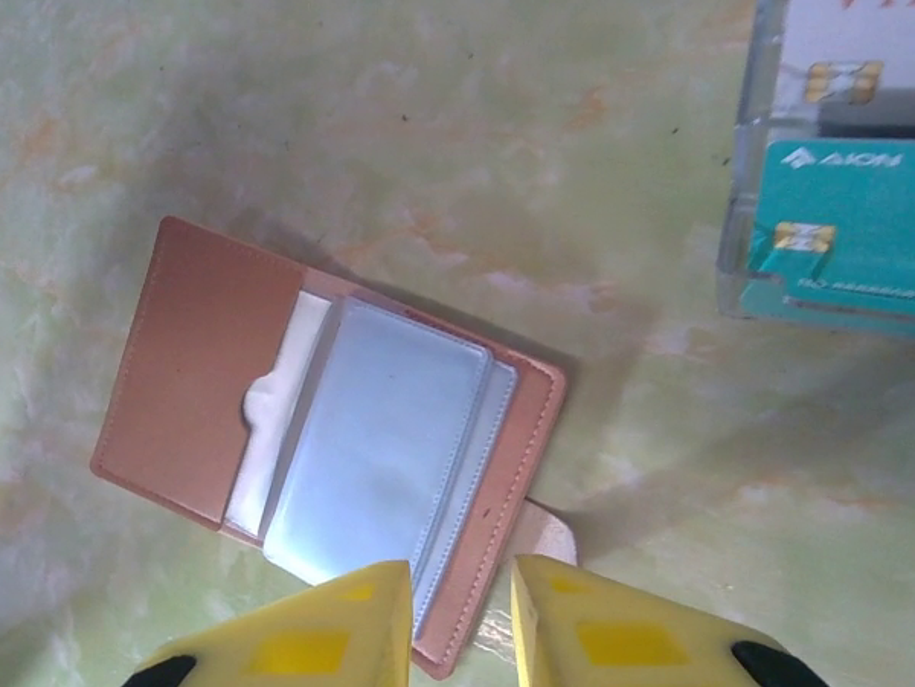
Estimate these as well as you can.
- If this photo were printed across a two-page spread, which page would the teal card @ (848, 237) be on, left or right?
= right
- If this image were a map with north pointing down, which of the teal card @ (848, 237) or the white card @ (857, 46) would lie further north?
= the teal card
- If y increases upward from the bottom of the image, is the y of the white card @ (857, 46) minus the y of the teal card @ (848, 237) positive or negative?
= positive
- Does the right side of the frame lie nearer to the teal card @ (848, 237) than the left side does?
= yes
